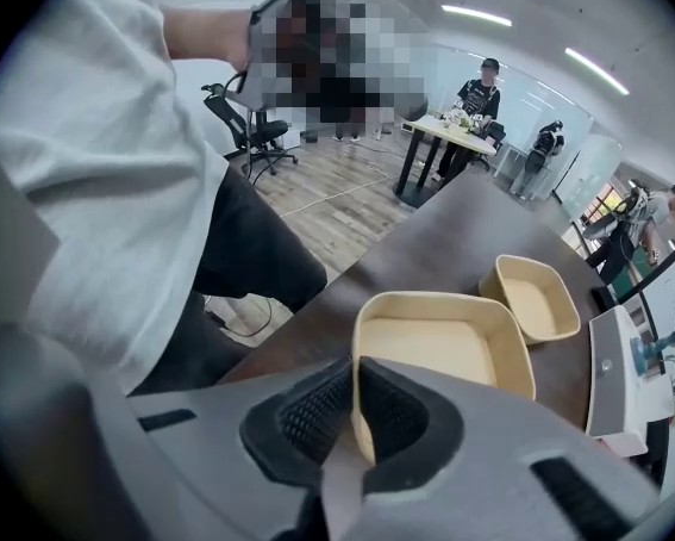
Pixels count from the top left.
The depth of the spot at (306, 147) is 96 in.
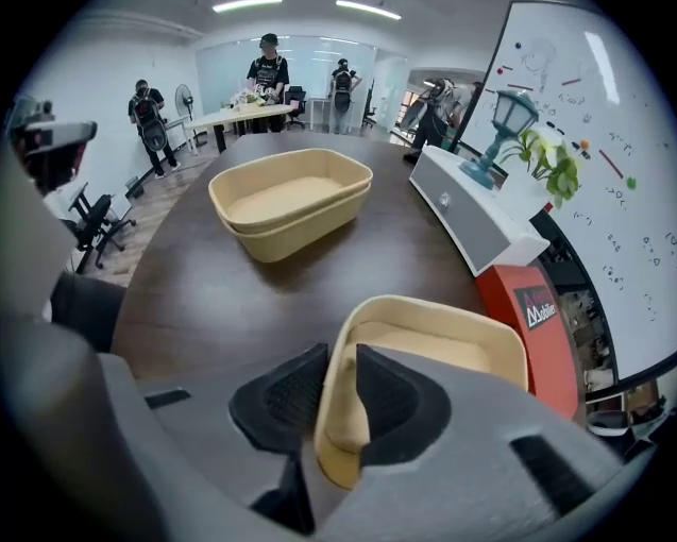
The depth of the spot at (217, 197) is 5 in.
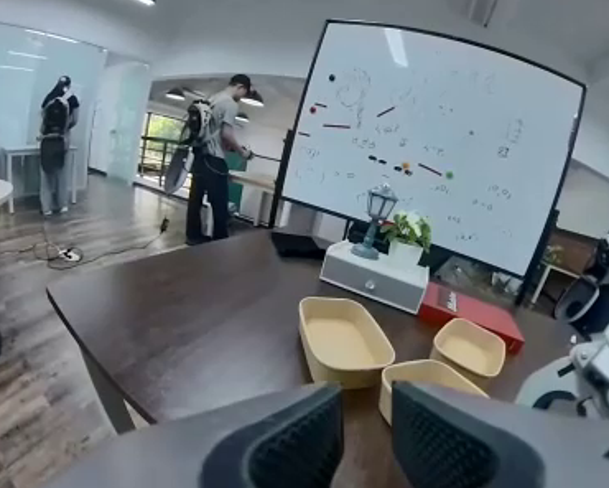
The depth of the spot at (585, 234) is 88 in.
